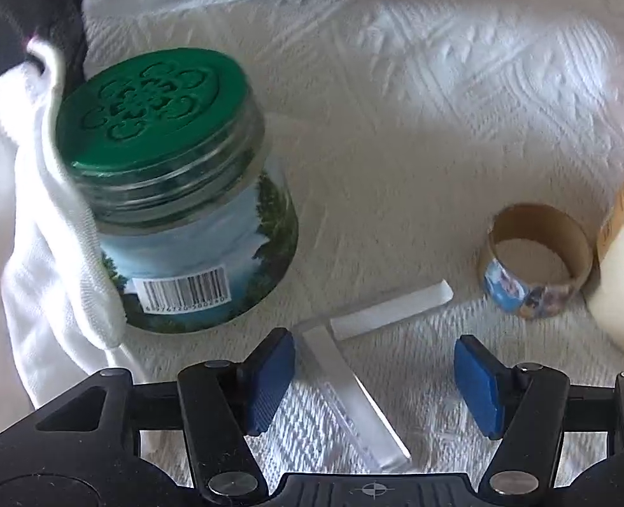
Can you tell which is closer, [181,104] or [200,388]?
[200,388]

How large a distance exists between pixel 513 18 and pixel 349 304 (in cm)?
17.7

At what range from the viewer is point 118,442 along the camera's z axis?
0.070 m

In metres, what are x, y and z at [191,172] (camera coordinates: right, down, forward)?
(-0.031, -0.020, 0.119)

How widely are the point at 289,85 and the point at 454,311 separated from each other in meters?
0.131

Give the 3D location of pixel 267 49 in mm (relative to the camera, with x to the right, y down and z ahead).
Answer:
(-23, -96, 211)

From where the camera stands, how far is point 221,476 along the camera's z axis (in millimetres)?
65

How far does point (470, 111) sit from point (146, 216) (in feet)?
0.551

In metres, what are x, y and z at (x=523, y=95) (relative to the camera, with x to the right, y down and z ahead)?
(0.107, -0.081, 0.217)

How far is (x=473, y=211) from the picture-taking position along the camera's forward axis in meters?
0.194

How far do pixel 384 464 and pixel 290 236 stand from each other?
0.082 meters

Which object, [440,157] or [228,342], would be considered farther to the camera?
[440,157]

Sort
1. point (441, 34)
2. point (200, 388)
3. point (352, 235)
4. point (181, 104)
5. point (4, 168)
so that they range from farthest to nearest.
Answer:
point (441, 34) > point (352, 235) > point (4, 168) > point (181, 104) > point (200, 388)

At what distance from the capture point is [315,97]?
224 millimetres

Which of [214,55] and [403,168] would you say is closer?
[214,55]

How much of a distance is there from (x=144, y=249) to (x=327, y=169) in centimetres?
10.8

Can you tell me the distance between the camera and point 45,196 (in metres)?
0.109

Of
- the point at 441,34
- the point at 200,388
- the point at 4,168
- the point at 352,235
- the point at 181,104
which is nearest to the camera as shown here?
the point at 200,388

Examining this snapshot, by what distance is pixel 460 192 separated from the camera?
0.201m

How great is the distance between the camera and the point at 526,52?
21.7 centimetres

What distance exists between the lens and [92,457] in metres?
0.065

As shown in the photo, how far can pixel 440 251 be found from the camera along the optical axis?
184mm

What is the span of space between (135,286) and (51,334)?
0.037 meters
